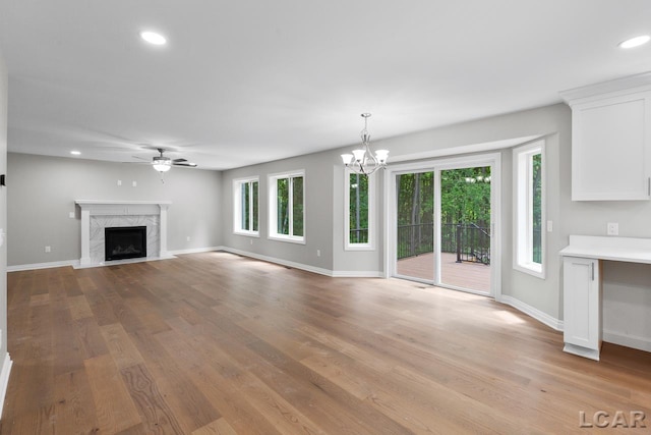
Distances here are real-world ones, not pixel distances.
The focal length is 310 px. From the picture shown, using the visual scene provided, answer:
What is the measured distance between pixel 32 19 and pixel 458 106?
369 centimetres

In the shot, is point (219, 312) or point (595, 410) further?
point (219, 312)

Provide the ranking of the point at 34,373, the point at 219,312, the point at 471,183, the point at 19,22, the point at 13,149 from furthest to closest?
1. the point at 13,149
2. the point at 471,183
3. the point at 219,312
4. the point at 34,373
5. the point at 19,22

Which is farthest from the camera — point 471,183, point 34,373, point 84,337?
point 471,183

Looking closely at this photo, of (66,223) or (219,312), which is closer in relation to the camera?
(219,312)

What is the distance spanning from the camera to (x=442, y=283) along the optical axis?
5195 millimetres

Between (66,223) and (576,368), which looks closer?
(576,368)

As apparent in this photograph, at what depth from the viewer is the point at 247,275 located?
6.08 m

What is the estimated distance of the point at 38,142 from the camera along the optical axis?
17.6 ft

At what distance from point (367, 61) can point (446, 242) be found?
141 inches

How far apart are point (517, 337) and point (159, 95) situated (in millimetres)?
4441

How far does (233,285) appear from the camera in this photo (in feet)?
17.3

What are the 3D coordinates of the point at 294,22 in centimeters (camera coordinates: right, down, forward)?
(-20, -122, 196)

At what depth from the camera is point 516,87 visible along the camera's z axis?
117 inches

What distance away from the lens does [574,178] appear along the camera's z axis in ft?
10.2

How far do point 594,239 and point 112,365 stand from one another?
461 centimetres

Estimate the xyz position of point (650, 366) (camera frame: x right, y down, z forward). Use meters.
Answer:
(2.73, 1.25, 2.62)

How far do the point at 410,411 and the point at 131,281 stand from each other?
5345mm

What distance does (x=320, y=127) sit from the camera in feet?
14.6

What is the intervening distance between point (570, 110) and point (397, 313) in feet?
9.61

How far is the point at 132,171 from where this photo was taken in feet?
25.9

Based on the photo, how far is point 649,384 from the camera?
2.35 meters

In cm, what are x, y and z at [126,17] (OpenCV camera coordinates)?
(-122, -122, 191)
